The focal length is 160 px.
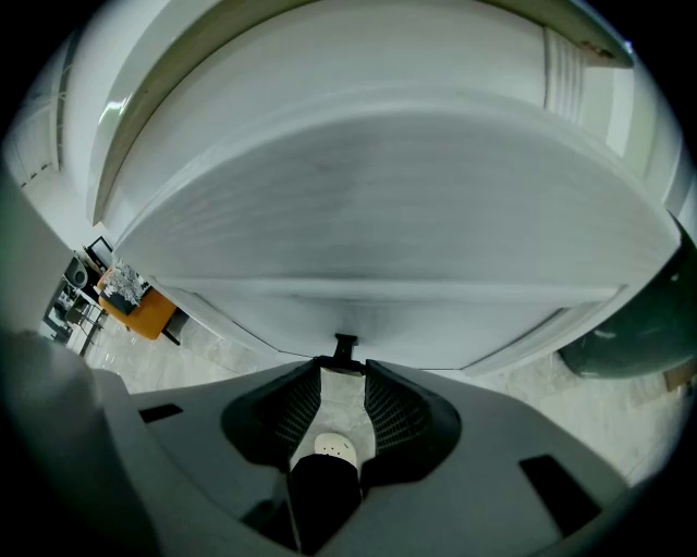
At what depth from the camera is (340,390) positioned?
51.0 cm

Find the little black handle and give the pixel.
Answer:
(344, 349)

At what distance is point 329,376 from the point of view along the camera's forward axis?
0.547 meters

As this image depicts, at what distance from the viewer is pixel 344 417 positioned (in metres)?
0.442

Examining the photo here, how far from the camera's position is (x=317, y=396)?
0.338 feet

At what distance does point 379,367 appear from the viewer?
0.095 m

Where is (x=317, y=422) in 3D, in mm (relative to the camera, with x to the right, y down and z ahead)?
(-103, 477, 439)

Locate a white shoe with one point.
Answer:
(330, 444)

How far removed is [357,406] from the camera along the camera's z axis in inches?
18.37

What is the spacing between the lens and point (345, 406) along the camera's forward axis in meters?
0.467

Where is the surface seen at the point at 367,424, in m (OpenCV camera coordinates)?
(0.060, 0.464, 0.421)

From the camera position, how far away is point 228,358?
619 mm
